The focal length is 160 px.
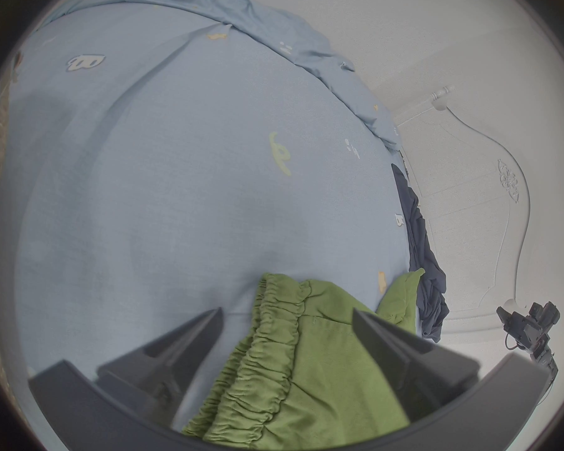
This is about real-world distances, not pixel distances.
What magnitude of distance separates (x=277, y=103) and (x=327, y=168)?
0.10 m

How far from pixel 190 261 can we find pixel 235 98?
0.16 m

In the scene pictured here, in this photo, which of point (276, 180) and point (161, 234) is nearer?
point (161, 234)

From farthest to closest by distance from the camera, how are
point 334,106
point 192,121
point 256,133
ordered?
point 334,106 > point 256,133 > point 192,121

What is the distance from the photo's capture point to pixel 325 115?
253 millimetres

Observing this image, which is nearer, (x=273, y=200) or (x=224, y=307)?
(x=224, y=307)

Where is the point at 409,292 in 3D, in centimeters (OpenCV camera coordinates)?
(21.7, 11.4, 21.8)

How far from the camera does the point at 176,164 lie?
8.8cm

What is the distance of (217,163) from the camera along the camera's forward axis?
10.7 cm

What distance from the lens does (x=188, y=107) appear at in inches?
4.00

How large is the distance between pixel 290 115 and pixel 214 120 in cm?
11.0

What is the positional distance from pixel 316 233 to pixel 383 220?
20.4 cm

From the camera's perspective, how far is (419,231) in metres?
0.41

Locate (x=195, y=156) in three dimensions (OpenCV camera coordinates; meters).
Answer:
(-0.058, -0.047, 0.097)

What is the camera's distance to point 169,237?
3.02 inches

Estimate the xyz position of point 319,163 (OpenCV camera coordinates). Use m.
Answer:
(0.045, -0.075, 0.187)

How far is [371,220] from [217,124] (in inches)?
9.55

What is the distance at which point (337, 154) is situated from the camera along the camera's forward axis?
0.23 metres

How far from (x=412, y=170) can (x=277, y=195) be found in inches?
42.05

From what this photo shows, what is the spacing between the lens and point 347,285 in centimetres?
15.7

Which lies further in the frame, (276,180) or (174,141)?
(276,180)

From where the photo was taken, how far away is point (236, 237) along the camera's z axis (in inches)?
3.97

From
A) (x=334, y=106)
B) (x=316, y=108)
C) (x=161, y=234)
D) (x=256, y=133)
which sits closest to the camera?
(x=161, y=234)
